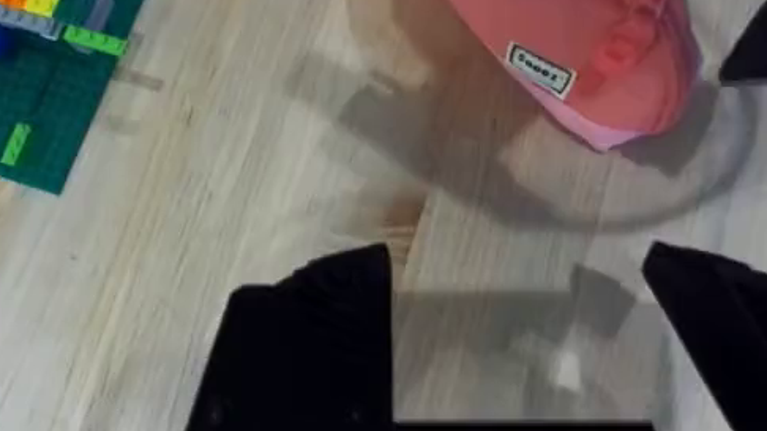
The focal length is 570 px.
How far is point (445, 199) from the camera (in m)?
0.316
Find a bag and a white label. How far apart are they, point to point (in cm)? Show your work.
Bag: pixel (584, 26), depth ≈ 25.8 cm
White label: pixel (556, 78), depth ≈ 28.5 cm
Gap across the image ≈ 1.7 cm
Depth gap = 28.5 - 25.8 = 2.7 cm
Total distance = sqrt(gap across the image^2 + depth gap^2) = sqrt(1.7^2 + 2.7^2) = 3.2 cm
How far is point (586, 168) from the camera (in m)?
0.315
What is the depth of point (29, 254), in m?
0.323
